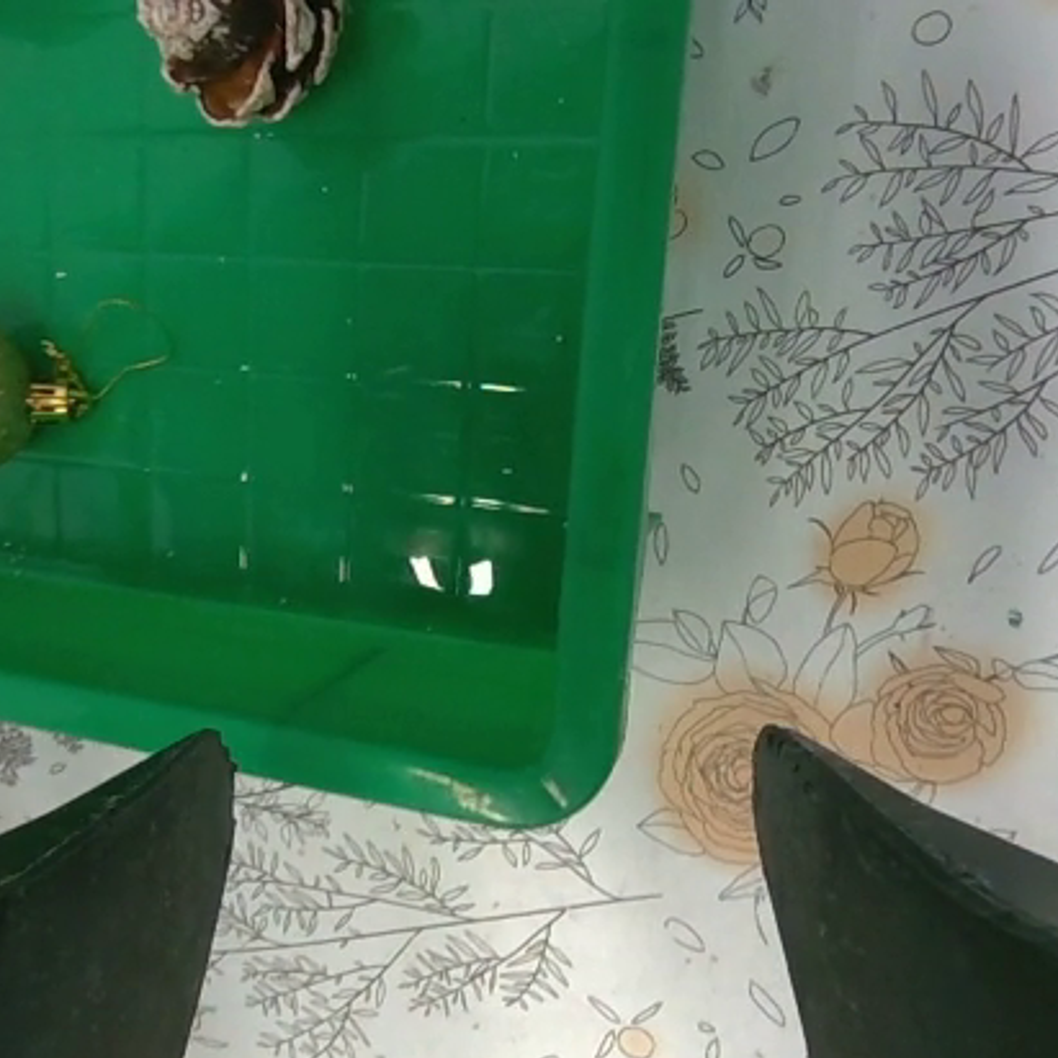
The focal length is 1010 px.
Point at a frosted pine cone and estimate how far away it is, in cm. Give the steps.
Pixel: (250, 57)
Edges: (163, 63), (330, 63)
Apparent size = 330 − 163 = 167 px
Actual size ≈ 3.2 cm
Distance = focal length × actual size ÷ apparent size = 1010 × 3.2 ÷ 167 = 19.4 cm
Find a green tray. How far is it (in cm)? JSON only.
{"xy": [400, 281], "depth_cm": 21.9}
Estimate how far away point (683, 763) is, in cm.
22.8
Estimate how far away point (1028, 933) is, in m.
0.075
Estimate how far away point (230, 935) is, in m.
0.280
